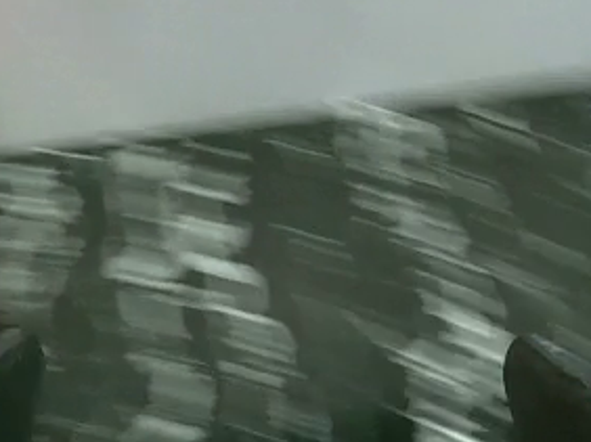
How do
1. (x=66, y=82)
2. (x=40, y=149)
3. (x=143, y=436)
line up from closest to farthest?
(x=143, y=436) → (x=66, y=82) → (x=40, y=149)

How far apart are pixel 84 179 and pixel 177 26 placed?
4.74 inches

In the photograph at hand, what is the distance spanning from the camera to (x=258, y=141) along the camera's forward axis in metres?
0.55

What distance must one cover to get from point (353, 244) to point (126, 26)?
190 mm

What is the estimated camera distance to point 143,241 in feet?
1.66

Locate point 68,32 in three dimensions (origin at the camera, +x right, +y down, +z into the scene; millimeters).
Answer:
(-126, -104, 452)

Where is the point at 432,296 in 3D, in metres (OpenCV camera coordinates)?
(0.085, 0.047, 0.508)

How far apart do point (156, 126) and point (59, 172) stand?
2.79 inches

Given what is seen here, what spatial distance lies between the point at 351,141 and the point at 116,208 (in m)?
0.16

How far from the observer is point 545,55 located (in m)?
0.59

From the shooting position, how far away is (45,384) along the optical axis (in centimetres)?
45.4

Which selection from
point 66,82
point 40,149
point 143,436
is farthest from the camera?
point 40,149

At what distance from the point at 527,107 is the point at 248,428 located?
0.31 metres

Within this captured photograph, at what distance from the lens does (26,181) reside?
51.8 centimetres

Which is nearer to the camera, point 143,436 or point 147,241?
point 143,436

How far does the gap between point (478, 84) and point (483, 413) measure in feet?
0.81

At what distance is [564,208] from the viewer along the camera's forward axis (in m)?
0.55

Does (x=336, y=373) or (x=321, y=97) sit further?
(x=321, y=97)

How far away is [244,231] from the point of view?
20.34 inches

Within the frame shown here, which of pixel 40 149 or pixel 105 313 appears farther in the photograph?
pixel 40 149

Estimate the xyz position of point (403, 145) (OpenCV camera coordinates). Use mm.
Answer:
(73, -51, 563)

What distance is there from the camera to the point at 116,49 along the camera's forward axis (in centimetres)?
47.5

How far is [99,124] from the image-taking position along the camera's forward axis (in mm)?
533
